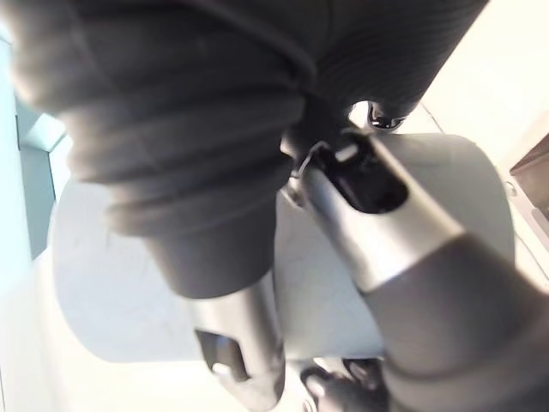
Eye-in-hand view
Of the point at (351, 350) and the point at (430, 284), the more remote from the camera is the point at (351, 350).
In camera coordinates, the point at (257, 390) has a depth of 0.08 m.
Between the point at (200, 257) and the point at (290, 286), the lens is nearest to the point at (200, 257).
